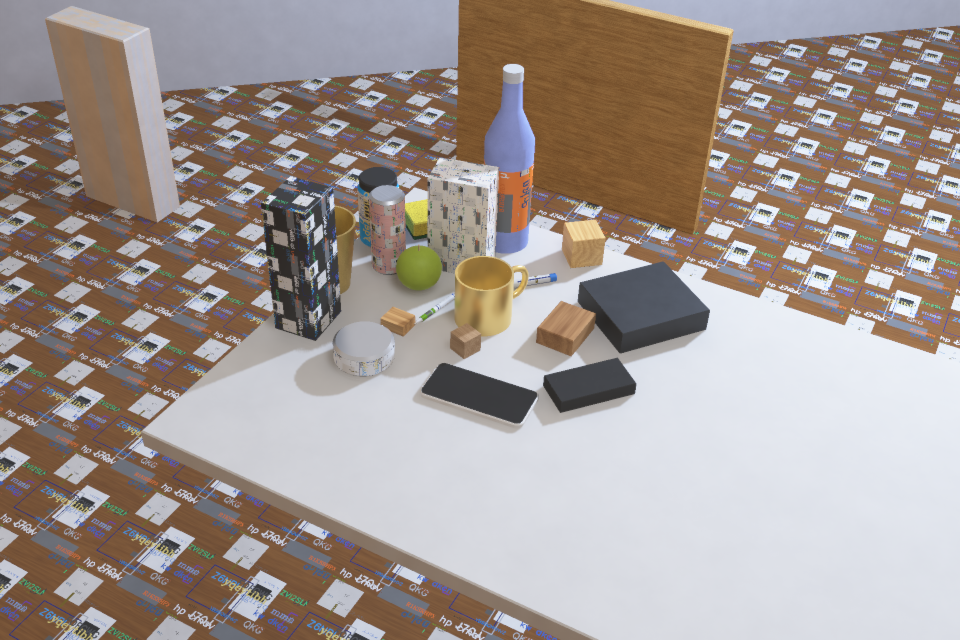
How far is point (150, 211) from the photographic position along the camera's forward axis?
327.5cm

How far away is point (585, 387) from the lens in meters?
1.48

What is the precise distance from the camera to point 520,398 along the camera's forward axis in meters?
1.48

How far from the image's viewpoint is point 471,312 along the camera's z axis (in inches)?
61.55

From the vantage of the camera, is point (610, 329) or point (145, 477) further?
point (145, 477)

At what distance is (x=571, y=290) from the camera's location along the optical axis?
167.7cm

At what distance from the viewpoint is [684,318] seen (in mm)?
1576

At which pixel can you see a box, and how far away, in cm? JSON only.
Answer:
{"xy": [302, 257], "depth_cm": 147.9}

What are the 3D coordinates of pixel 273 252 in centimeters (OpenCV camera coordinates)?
(-28.1, -9.2, 149.6)

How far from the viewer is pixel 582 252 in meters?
1.71

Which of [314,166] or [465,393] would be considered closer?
[465,393]

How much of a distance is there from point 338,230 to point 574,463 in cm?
52.6

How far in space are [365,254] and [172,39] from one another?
2436mm

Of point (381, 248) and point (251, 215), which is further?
point (251, 215)

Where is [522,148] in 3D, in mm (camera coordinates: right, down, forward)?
(63, -255, 1633)

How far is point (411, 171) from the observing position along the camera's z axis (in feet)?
11.68

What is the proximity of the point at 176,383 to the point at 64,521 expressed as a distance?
0.47m

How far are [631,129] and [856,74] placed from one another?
1.45 m
